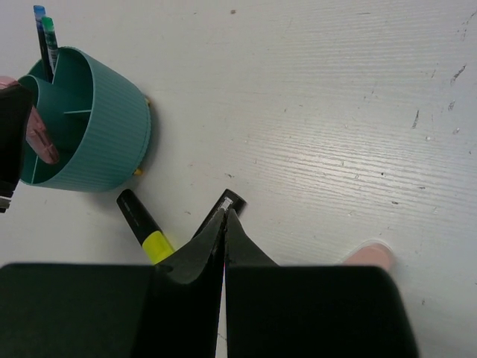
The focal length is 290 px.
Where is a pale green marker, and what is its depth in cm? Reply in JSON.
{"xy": [47, 22], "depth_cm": 28.8}
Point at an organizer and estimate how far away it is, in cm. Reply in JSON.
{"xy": [95, 115], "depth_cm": 26.5}
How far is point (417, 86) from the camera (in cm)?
23.3
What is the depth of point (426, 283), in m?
0.210
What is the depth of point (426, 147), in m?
0.223
